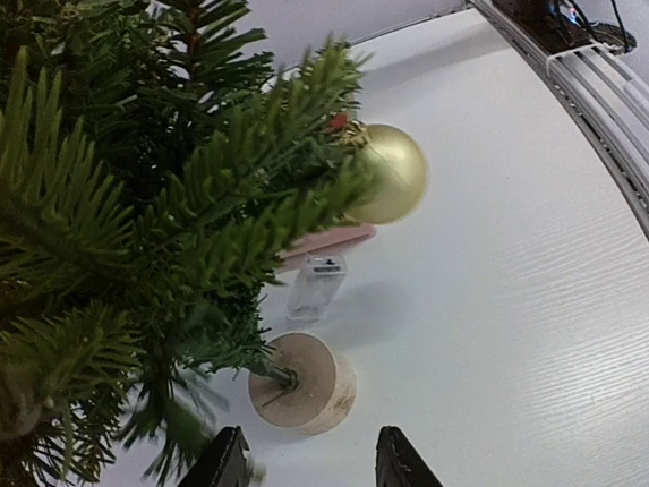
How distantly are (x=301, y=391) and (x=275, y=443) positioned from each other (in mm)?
78

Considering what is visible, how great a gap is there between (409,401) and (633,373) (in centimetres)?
17.8

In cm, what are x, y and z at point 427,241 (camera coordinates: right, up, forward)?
(9.5, 0.2, 34.8)

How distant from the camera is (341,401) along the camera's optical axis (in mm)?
272

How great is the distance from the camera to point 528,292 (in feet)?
0.929

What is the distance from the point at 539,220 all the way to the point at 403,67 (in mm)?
320

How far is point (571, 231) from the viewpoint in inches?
11.46

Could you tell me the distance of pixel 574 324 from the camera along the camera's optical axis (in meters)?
0.252

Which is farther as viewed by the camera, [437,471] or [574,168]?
[574,168]

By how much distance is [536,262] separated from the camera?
11.54 inches

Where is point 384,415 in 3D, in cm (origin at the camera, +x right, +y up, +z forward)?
(4.8, -13.4, 27.9)

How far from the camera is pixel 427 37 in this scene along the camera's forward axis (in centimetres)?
53.6

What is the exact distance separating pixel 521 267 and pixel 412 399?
0.141m

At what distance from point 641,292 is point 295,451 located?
31.4cm

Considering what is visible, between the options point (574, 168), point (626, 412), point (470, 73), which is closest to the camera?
point (626, 412)

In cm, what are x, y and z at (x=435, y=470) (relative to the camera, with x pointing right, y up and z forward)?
(8.2, -16.5, 24.0)

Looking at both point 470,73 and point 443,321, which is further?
point 470,73

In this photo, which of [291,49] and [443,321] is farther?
[291,49]

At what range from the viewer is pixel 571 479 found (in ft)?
0.637

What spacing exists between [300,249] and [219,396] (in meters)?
0.170

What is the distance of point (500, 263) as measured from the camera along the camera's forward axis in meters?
0.307

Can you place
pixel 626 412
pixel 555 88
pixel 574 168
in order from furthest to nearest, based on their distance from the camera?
pixel 555 88 → pixel 574 168 → pixel 626 412

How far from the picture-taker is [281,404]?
26.6cm
